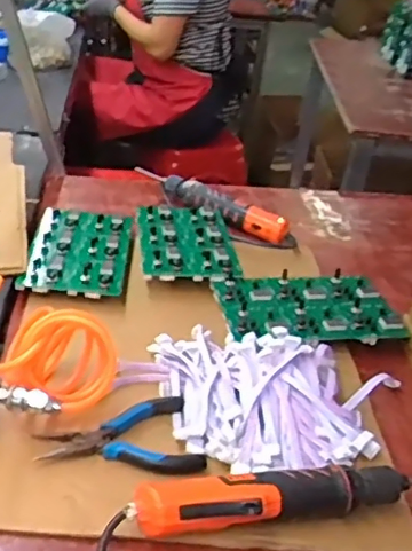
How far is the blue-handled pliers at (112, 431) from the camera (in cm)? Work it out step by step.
Edges: (36, 457), (206, 457)
Real size across the view ≈ 15.9 cm
Apparent size = 206 − 36 = 170 px
Focal length ≈ 670 px
Depth = focal length × real size / apparent size = 670 × 15.9 / 170 = 62.7 cm
